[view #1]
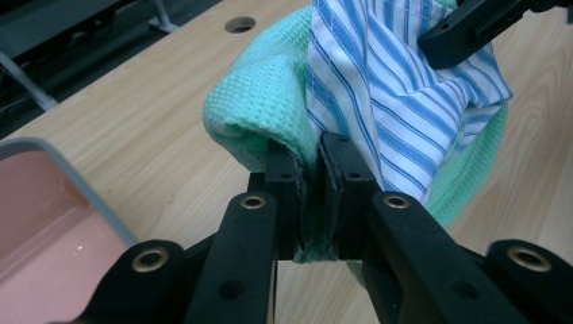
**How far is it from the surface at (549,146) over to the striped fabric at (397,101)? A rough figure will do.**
Best guess: 27 centimetres.

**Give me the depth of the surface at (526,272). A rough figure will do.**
It's roughly 5 centimetres from the lens.

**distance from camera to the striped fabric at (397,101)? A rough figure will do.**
Depth: 11 centimetres.

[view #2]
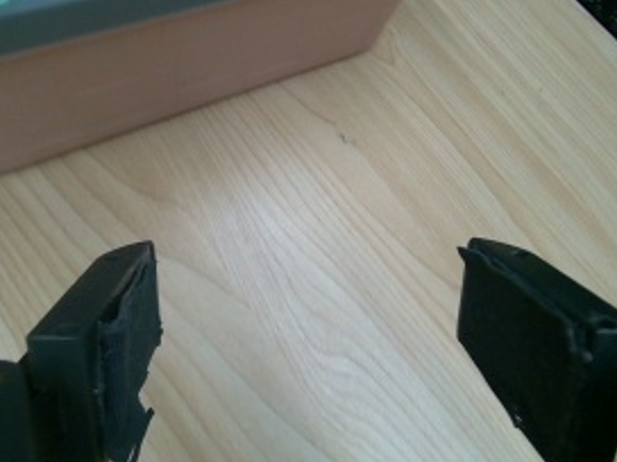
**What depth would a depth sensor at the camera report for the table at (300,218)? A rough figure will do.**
Around 24 centimetres.

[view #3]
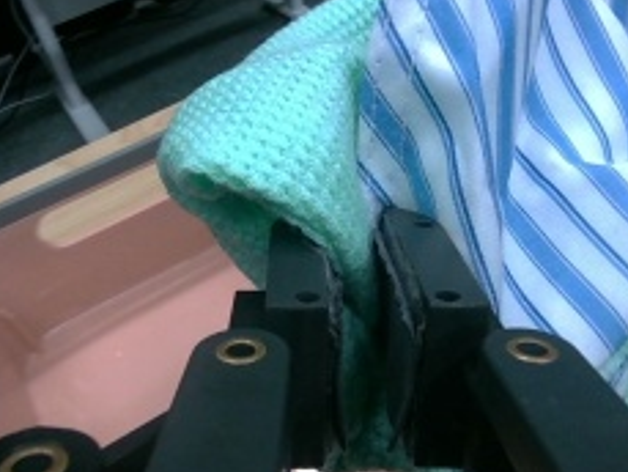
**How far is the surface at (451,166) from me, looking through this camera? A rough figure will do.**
Estimated at 10 centimetres.

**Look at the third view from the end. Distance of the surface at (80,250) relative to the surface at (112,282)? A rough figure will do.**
My estimate is 26 centimetres.

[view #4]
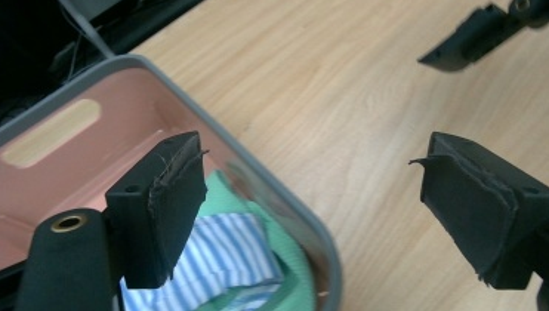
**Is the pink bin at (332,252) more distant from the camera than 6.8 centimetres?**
Yes.

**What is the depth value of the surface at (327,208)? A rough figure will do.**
Depth: 25 centimetres.

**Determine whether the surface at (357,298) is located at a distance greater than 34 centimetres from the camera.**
No.

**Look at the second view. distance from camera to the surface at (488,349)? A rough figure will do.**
9 centimetres from the camera.

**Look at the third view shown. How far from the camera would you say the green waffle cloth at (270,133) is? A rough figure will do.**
Maybe 9 centimetres.

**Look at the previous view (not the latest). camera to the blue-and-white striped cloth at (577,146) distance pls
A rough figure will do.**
It's about 11 centimetres away.

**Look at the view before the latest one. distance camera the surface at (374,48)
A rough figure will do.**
10 centimetres, roughly.

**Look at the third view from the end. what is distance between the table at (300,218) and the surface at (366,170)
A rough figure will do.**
Just about 5 centimetres.

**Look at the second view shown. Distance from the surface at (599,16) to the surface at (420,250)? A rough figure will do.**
I get 168 centimetres.

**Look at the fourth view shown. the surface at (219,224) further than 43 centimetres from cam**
No.

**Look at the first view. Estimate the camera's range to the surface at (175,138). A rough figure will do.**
About 33 centimetres from the camera.

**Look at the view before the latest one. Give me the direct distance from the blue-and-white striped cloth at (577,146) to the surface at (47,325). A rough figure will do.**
It's about 31 centimetres.

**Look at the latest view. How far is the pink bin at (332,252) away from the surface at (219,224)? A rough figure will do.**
Just about 11 centimetres.

